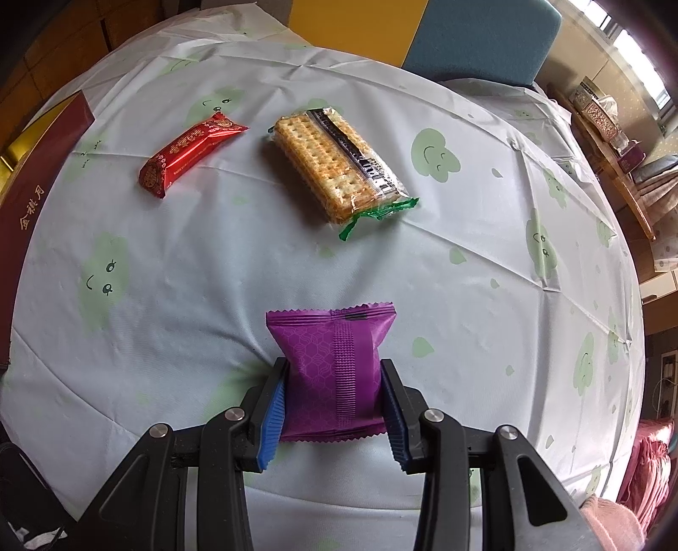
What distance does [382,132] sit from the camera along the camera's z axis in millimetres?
174

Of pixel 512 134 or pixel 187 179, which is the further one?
pixel 512 134

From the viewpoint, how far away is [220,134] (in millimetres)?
140

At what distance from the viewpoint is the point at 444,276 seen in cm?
14.7

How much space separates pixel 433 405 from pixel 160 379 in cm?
14.3

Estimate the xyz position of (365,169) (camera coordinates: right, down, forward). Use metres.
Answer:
(0.019, -0.075, 0.140)

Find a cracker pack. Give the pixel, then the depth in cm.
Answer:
(331,165), 13.7 cm

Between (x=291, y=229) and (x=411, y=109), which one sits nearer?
(x=291, y=229)

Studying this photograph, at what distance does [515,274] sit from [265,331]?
174 mm

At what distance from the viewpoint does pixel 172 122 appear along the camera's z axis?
150 mm

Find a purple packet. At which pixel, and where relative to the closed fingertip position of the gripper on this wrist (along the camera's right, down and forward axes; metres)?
[331, 334], offset (-0.002, -0.021, -0.027)

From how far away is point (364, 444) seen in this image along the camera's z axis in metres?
0.11

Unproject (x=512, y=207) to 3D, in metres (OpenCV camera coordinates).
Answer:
(0.155, -0.077, 0.177)

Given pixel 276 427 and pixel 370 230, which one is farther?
pixel 370 230

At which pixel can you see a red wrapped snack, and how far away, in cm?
[186,148], 12.8 cm

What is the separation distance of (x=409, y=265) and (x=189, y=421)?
14.5cm

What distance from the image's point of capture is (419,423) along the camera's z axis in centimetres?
7.2

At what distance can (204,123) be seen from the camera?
13.8 centimetres

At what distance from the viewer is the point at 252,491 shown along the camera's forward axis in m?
0.10
